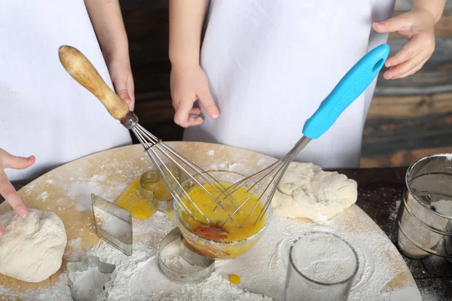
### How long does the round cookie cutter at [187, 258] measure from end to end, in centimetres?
6.8

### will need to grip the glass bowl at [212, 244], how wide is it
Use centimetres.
10.6

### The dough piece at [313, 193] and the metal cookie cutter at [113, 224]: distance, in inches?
10.3

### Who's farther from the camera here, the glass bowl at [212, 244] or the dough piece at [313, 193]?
dough piece

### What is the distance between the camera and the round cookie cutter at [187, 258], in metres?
0.872

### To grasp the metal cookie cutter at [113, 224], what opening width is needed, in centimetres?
4.8

